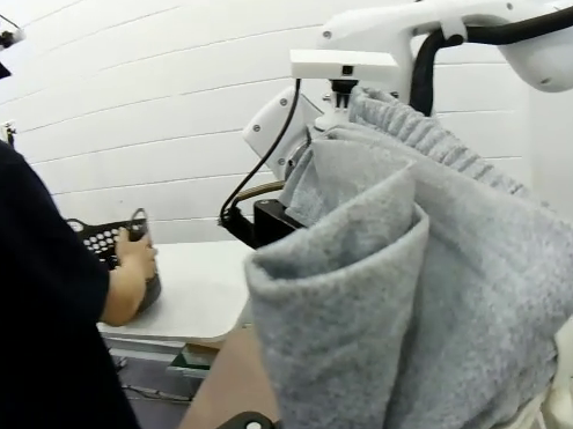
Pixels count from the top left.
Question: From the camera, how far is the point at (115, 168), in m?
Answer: That's 1.81 metres.

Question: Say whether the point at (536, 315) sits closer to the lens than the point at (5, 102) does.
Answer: yes

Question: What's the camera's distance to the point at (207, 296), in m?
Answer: About 1.04 metres from the camera.

